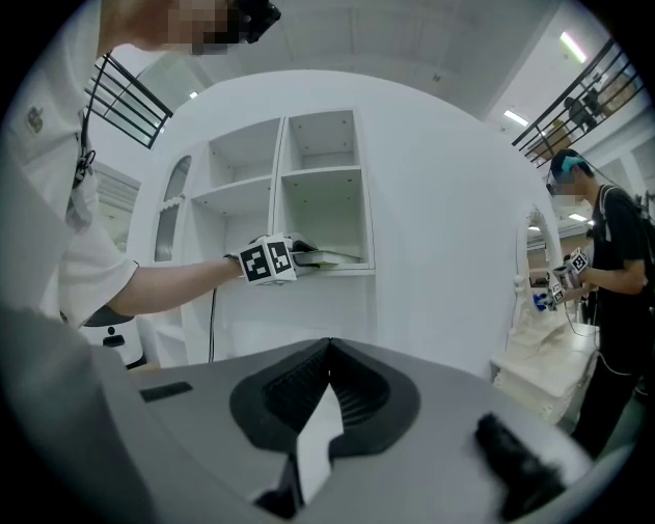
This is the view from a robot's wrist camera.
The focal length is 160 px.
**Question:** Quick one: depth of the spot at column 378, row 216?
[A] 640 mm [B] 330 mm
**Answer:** A

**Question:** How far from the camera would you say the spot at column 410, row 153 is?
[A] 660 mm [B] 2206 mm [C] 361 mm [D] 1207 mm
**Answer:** A

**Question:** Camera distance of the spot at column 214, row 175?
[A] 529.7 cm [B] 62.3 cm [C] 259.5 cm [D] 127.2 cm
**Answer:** B

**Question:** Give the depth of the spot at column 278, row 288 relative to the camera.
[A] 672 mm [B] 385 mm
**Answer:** A

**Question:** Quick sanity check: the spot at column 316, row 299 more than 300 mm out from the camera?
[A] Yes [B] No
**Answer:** A

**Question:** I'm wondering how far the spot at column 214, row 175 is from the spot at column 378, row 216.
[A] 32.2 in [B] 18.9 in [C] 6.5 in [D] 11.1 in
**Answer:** A

